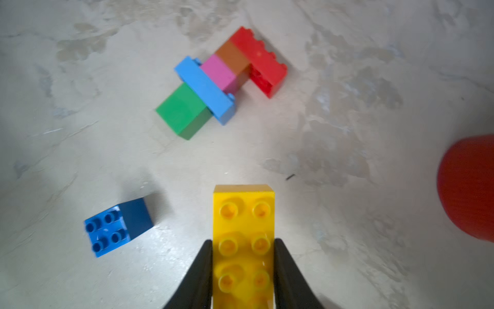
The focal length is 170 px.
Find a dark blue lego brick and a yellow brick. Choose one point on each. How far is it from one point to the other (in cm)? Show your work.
Dark blue lego brick: pixel (112, 228), depth ≈ 15.0 cm
Yellow brick: pixel (244, 203), depth ≈ 9.2 cm
Offset across the image ≈ 12.0 cm
Depth offset = 15.0 - 9.2 = 5.8 cm
Total distance = √(offset across the image² + depth offset²) = √(12.0² + 5.8²) = 13.3 cm
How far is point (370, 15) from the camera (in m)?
0.213
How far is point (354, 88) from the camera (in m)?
0.203
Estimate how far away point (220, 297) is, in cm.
8.6
